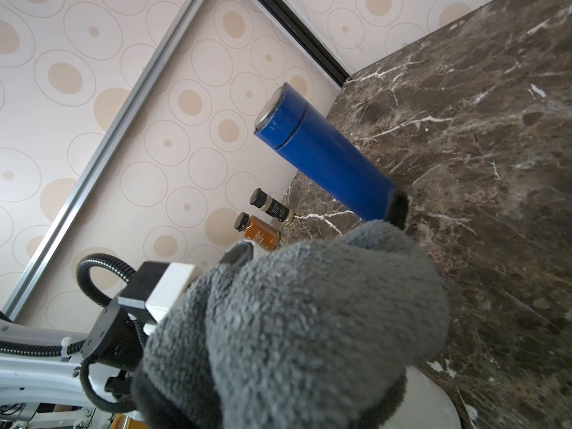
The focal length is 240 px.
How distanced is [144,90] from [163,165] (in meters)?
0.16

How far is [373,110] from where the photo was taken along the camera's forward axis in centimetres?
51.7

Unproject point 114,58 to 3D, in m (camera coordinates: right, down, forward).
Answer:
(-0.386, -0.327, 0.527)

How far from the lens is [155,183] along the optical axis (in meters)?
0.60

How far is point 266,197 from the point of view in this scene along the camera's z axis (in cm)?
55.0

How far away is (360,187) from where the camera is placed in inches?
12.04

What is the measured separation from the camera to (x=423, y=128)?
37.7 centimetres

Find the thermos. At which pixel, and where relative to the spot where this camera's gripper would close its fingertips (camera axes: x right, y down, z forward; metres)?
(328, 156), offset (0.051, -0.113, 0.183)

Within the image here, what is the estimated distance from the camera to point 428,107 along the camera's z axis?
0.39 m

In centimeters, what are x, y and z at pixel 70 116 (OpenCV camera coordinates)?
(-47.2, -20.1, 51.1)

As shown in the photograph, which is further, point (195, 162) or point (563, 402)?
point (195, 162)

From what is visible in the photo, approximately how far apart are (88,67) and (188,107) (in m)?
0.21

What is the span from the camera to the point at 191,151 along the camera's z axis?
2.039ft

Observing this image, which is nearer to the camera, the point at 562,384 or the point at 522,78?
the point at 562,384

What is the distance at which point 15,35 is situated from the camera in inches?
18.05

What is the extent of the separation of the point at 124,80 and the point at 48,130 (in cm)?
18.7

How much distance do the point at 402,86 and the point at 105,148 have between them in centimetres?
63.9

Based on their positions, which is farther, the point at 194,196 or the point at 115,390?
the point at 194,196

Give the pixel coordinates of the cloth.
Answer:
(291, 326)
